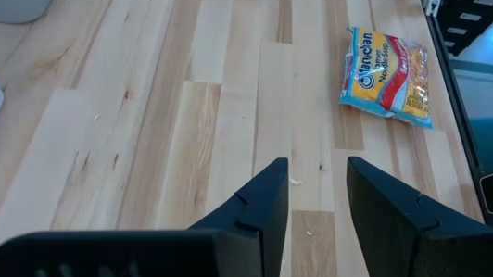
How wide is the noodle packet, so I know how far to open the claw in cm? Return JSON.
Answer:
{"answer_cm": 10.9}
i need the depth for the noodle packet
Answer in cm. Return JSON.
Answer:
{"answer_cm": 37.8}
